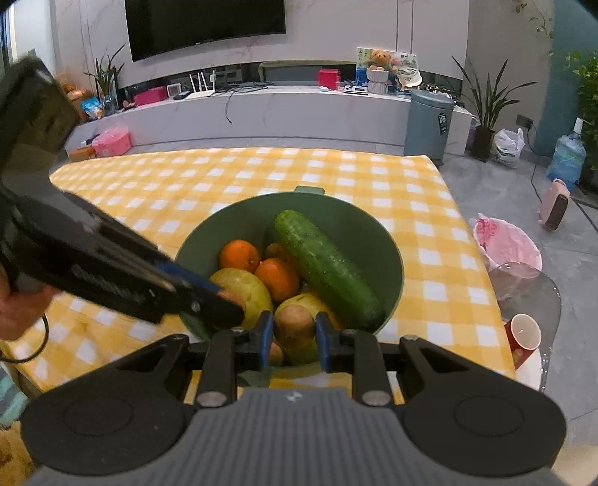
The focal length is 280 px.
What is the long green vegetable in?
The long green vegetable is in a bowl with some round fruit.

Which has more distance from the camera: the spot at pixel (360, 343) or the tablecloth at (261, 175)?
I'd go with the tablecloth at (261, 175).

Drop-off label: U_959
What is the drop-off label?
The drop-off label is U_959.

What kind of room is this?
It looks like a living area with a table, a wall-mounted TV and potted plants.

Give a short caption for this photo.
A gripper reaches toward a bowl of produce on a checked table.

